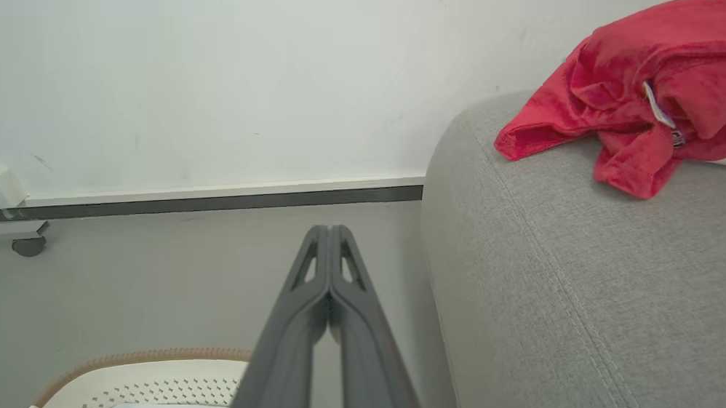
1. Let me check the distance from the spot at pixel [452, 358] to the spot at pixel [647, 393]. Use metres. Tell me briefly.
Around 0.23 m, point to point.
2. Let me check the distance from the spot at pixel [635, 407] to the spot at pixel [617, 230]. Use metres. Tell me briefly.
Around 0.11 m, point to point.
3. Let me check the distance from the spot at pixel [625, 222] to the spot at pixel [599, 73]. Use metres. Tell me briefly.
Around 0.13 m, point to point.
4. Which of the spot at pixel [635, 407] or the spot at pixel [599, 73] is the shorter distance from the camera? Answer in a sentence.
It looks like the spot at pixel [635, 407] is nearer.
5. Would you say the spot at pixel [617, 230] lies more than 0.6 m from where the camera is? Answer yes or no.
No
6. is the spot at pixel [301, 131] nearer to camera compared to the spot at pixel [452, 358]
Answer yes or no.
No
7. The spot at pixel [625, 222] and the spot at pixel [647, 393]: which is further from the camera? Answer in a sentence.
It would be the spot at pixel [625, 222].
